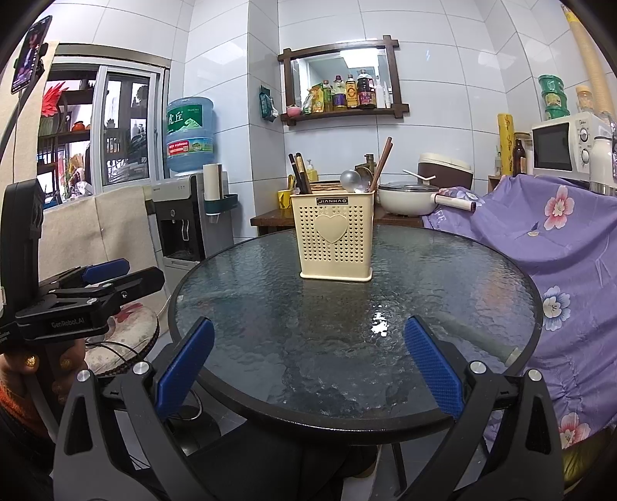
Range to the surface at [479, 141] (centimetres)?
approx. 102.5 centimetres
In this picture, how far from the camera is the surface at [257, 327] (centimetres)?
approx. 31.4 centimetres
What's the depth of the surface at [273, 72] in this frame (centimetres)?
approx. 120.3 centimetres
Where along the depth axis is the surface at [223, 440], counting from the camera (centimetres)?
approx. 22.0 centimetres
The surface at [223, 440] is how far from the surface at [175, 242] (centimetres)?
approx. 113.8 centimetres
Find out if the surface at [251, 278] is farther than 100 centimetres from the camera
no
